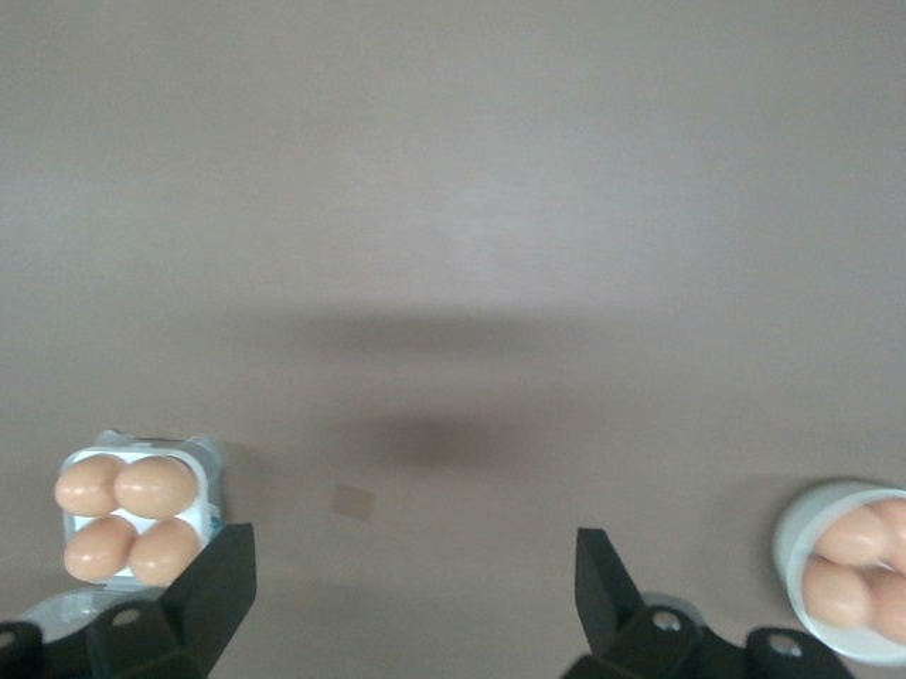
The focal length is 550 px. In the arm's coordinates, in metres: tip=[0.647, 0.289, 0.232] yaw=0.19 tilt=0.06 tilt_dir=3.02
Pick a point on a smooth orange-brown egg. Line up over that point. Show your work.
Smooth orange-brown egg: at (82, 491)
Going straight down, the gripper lands at: (456, 391)
Offset right in the picture: about -0.247 m
Offset up in the picture: about -0.055 m
Picture right, in the arm's axes = (cos(yaw), sin(yaw)) = (cos(0.19), sin(0.19)) = (0.982, 0.189)
Picture up, in the arm's axes = (-sin(yaw), cos(yaw)) = (-0.189, 0.982)
Move = offset right * picture right + offset up * picture up = -0.247 * (0.982, 0.189) + (-0.055) * (-0.189, 0.982) = (-0.232, -0.101) m
Target = tip + move = (0.647, 0.289) + (-0.232, -0.101) = (0.415, 0.188) m
Distance to move = sqrt((-0.232)^2 + (-0.101)^2) = 0.253 m
Lined up before moving (within 0.02 m)? 0.253 >= 0.02, so no
